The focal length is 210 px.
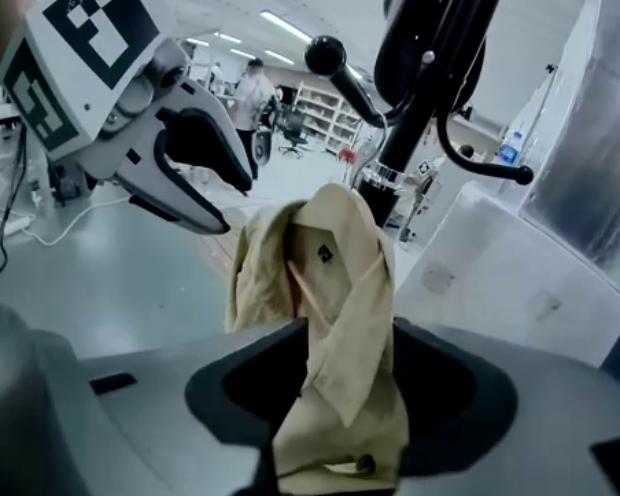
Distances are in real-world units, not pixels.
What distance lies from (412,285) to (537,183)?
31.9cm

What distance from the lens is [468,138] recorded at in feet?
12.846

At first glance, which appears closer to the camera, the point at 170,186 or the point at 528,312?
the point at 170,186

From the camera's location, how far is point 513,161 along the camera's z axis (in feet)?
1.357

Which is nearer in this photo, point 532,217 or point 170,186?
point 170,186

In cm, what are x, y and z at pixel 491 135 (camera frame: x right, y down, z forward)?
(447.6, -272.2, 341.6)

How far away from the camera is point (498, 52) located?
108.8cm

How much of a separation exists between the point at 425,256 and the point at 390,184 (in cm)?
24.6

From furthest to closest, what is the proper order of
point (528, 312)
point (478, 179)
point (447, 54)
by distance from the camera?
point (478, 179) → point (528, 312) → point (447, 54)

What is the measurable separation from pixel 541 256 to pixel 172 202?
487 millimetres

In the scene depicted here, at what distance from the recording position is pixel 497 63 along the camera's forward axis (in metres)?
1.280

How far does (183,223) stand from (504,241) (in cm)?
43.6

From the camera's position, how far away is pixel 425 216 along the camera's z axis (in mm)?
841

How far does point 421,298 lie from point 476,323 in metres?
0.123

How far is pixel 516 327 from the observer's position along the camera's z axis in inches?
10.57

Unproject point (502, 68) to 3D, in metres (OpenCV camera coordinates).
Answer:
(2.375, -2.244, 1.287)

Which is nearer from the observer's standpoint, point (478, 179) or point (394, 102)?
point (394, 102)

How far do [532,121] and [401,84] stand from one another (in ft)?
2.409

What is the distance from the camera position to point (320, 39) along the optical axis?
0.075 meters

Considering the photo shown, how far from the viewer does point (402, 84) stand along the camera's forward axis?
142mm

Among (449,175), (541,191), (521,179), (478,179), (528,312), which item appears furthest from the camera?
(449,175)

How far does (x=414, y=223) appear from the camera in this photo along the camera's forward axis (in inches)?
35.06

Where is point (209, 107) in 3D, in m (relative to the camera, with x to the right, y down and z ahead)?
(-0.085, -0.107, 0.138)
